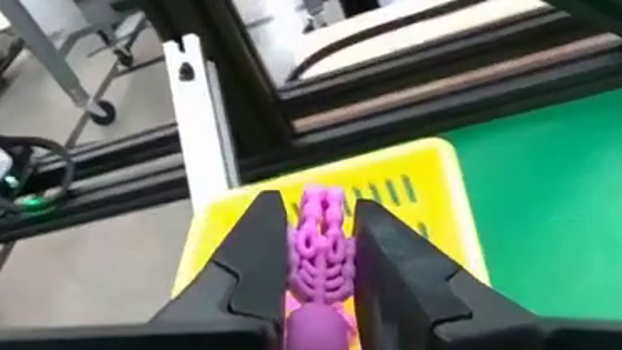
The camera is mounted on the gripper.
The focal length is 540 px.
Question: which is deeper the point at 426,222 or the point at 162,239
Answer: point at 162,239

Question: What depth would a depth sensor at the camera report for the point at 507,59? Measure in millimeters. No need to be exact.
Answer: 307

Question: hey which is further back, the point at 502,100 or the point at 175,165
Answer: point at 175,165

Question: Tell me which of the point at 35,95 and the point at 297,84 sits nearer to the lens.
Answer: point at 297,84

